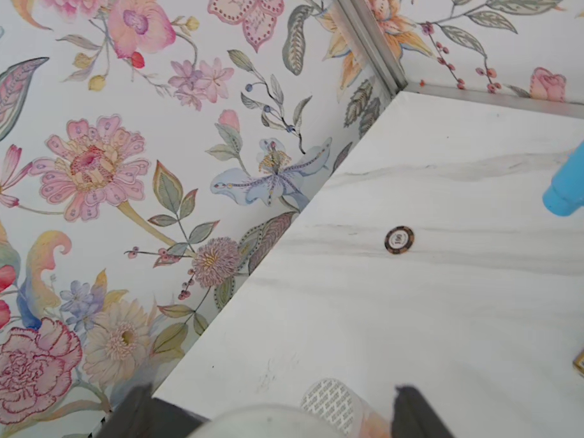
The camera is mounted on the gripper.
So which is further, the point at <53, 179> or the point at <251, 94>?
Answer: point at <251, 94>
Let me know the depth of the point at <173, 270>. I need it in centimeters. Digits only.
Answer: 72.1
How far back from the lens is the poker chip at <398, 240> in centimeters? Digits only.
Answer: 58.8
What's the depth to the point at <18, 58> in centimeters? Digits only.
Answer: 51.0
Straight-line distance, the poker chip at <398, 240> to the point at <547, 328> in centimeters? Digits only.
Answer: 20.1
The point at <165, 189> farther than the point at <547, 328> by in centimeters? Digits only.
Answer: 23.9
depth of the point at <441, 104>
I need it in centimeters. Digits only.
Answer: 68.8
